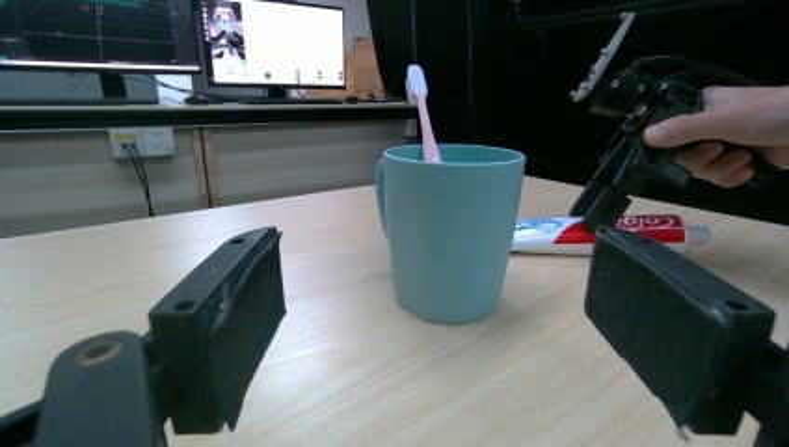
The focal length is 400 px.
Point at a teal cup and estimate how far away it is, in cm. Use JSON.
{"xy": [447, 200], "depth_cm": 21.8}
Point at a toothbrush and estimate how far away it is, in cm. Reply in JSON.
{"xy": [415, 79], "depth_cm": 30.3}
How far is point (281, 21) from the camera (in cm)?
162.5
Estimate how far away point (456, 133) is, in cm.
150.2
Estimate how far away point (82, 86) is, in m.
1.522
